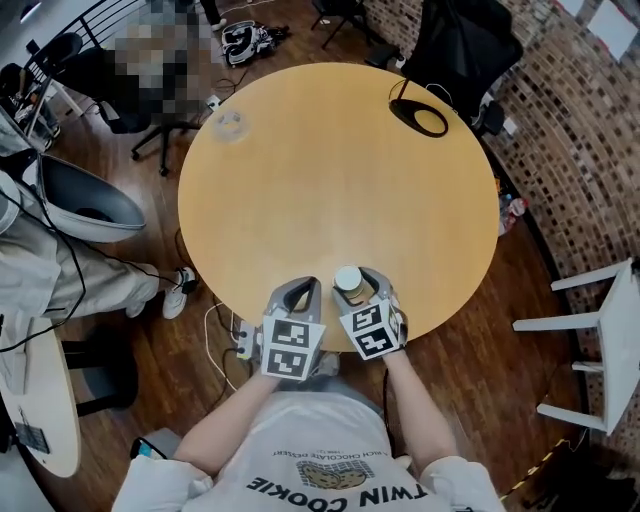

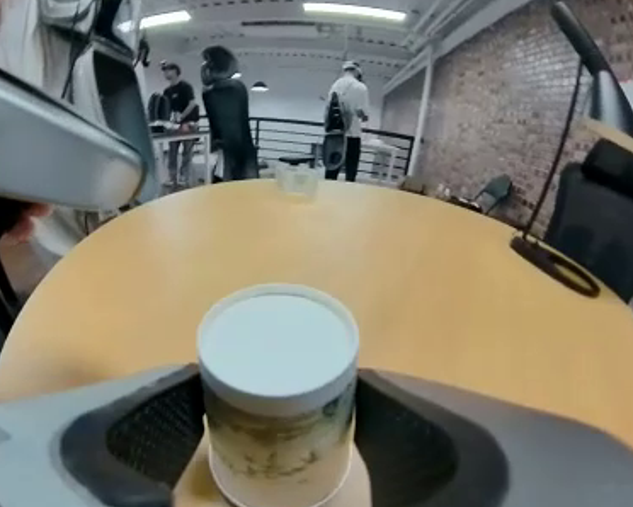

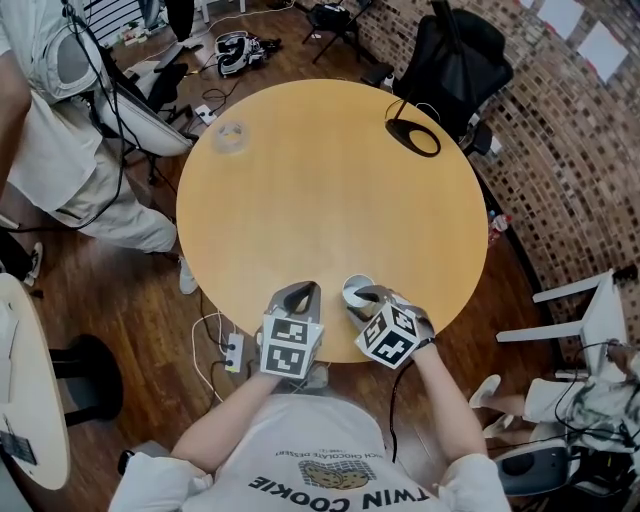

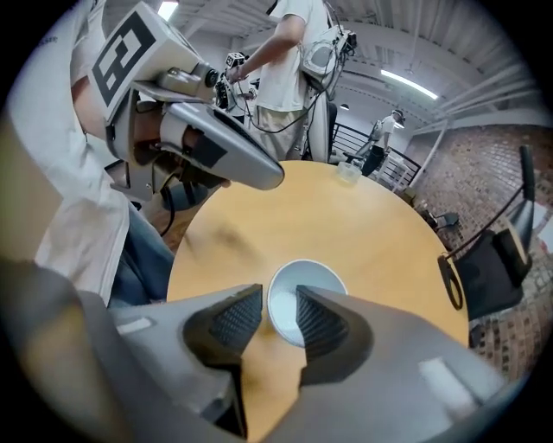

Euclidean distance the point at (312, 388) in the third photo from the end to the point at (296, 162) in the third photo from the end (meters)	1.489
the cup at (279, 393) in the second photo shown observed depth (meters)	0.066
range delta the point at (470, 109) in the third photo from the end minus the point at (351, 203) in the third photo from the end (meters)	1.989
